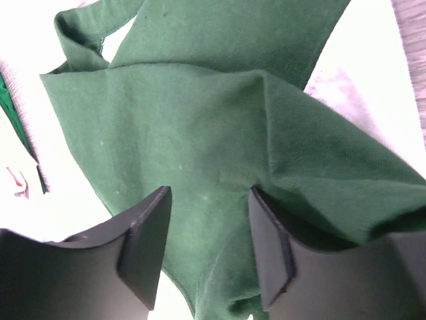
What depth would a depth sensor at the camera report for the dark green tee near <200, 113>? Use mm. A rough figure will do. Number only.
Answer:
145
